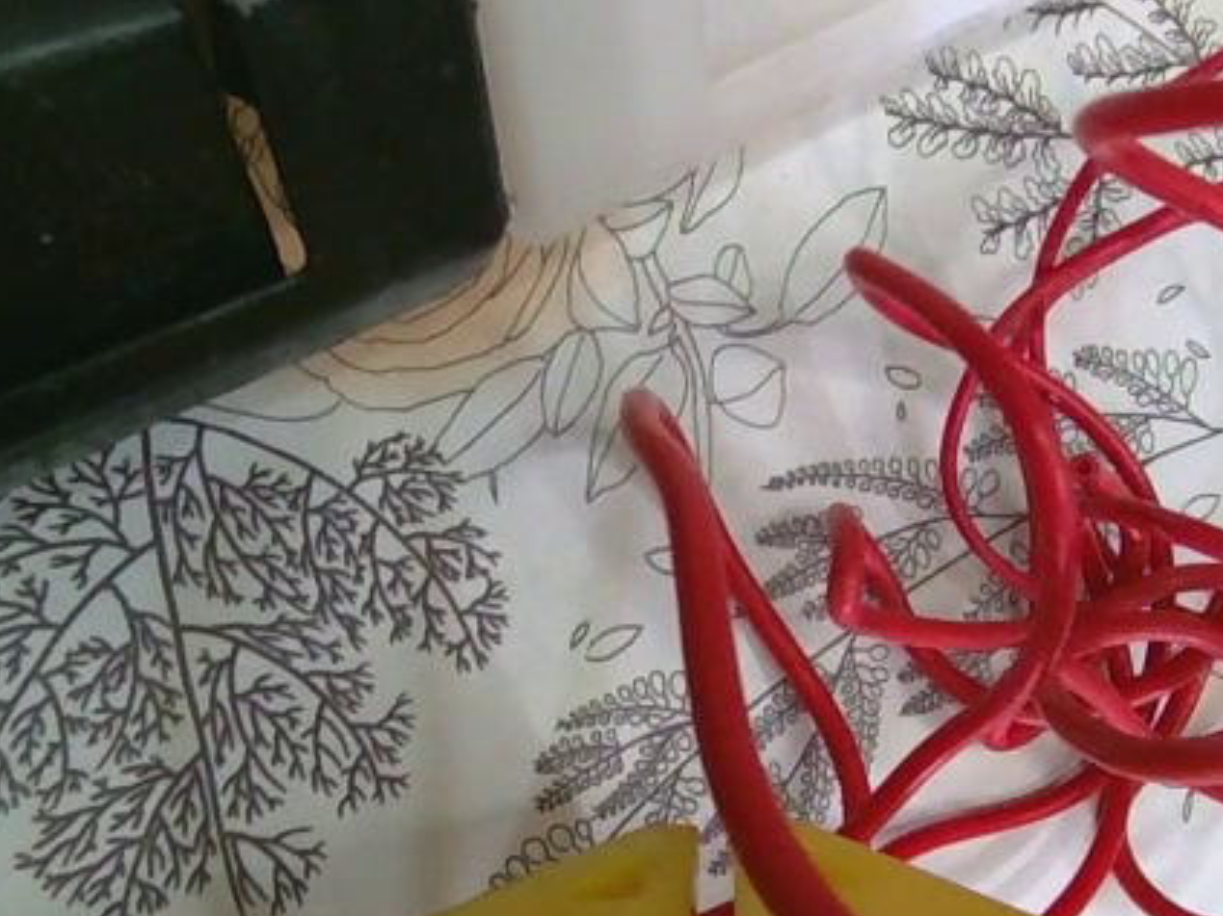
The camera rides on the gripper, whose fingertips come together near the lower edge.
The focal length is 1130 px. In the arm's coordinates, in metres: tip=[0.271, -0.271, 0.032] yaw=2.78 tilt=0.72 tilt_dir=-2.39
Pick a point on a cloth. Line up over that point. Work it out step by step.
Cloth: pixel (316, 657)
Where the gripper would land: (645, 847)
Error right in the picture ≈ -0.031 m
Error up in the picture ≈ 0.018 m
Picture right, in the arm's axes = (cos(yaw), sin(yaw)) = (cos(2.78), sin(2.78)) = (-0.935, 0.354)
Picture up, in the arm's axes = (-sin(yaw), cos(yaw)) = (-0.354, -0.935)
Move = error right × picture right + error up × picture up = -0.031 × (-0.935, 0.354) + 0.018 × (-0.354, -0.935) = (0.023, -0.028) m
Goal = tip + move = (0.271, -0.271) + (0.023, -0.028) = (0.294, -0.299) m
Length of the move = √(0.023² + (-0.028)²) = 0.036 m
Lined up already (within 0.02 m)? 0.036 ≥ 0.02, so no
